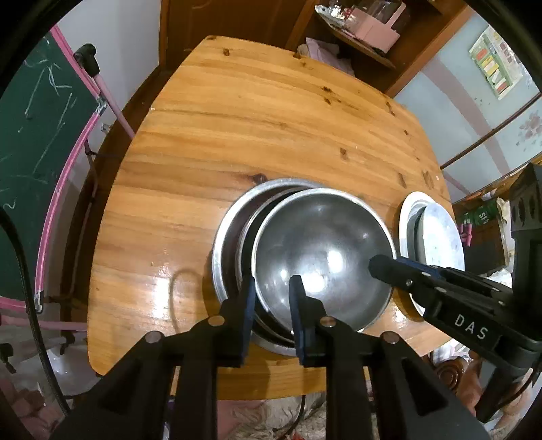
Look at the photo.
distance the surface at x=139, y=169 and the surface at x=211, y=122
Use centimetres. Digits only. Answer: 11.1
What's the length of the vector from the surface at x=261, y=79 to the surface at x=170, y=346? Use centimetres. Digits only. Answer: 39.1
How big is the depth gap between the surface at x=139, y=169 and the surface at x=231, y=318? Use centimetres. Digits only. Answer: 11.4
Could you check which is nearer to the camera, the surface at x=261, y=79 or the surface at x=437, y=169? Answer: surface at x=261, y=79
What's the difference between how far the surface at x=211, y=122 is and how far the surface at x=170, y=346 is from the camera? Use centimetres. Digits only. Answer: 17.6
Can you estimate how far the surface at x=165, y=394 is from the surface at x=437, y=169? Use centimetres. Digits only. Answer: 64.1
If I'm looking through this camera, how far away is the surface at x=165, y=394? Use centimetres. Digits only. Answer: 4.6
